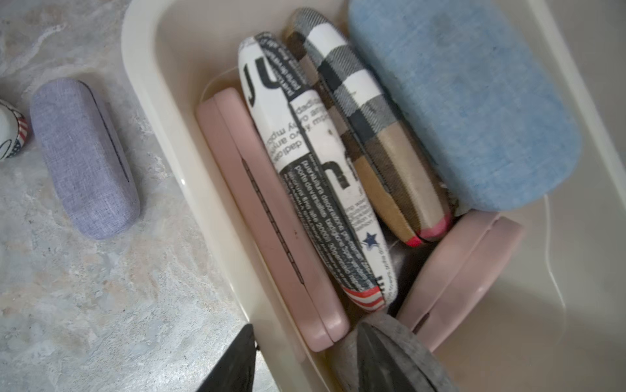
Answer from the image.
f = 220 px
- How far do I shift left or right to line up with the cream tub at column 152, row 112?
[A] left by 7.4cm [B] right by 7.4cm
- [A]
- What is the depth gap between the gripper fingertips and the cream tub at column 152, row 112, along the approach direction only?
[A] 1.5cm [B] 5.1cm [C] 9.5cm [D] 2.8cm
- [B]
- Up or down from the gripper's aim in the wrist cam: how far to the cream tub at column 152, row 112?
[A] down by 7.9cm [B] up by 7.9cm
- [B]
